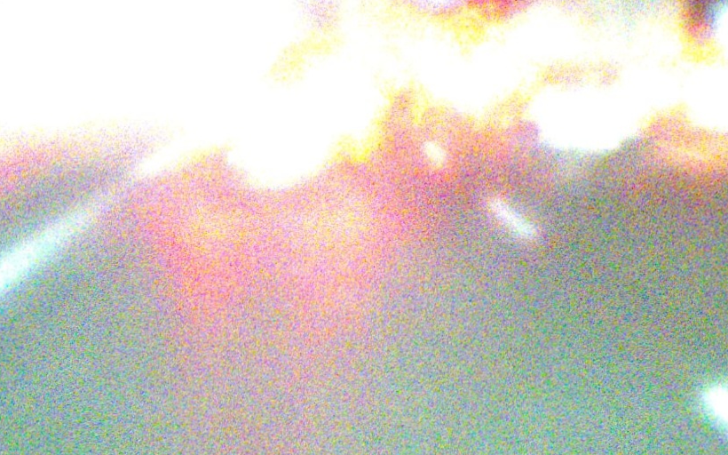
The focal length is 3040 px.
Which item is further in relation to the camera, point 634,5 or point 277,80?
point 634,5

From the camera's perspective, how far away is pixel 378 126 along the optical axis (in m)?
29.1

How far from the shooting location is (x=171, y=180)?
29.0 metres

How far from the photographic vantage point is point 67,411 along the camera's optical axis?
1318cm

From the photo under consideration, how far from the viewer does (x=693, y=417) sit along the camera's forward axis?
1319 cm

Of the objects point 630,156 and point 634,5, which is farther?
point 634,5

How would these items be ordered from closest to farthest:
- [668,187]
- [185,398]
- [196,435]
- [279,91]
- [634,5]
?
[196,435], [185,398], [279,91], [668,187], [634,5]

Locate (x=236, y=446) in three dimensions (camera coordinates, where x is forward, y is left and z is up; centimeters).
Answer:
(1224, 51, -87)

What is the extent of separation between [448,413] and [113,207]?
52.0 ft

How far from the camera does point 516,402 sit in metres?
13.6

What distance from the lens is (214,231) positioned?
95.6 feet

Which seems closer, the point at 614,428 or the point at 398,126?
the point at 614,428

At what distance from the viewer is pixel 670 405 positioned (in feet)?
43.7

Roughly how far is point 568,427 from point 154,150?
16530 millimetres

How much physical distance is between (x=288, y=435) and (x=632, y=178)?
27972mm

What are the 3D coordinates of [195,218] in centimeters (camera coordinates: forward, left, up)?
(2906, 160, 9)

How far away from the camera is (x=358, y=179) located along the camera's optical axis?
29071 millimetres

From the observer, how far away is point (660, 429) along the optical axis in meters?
12.6

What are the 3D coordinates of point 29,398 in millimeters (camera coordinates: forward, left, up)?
(13327, 1460, -739)

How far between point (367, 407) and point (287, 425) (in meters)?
0.68

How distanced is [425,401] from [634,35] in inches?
2375

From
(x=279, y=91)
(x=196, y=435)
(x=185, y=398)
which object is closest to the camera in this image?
(x=196, y=435)

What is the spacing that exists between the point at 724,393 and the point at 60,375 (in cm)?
309
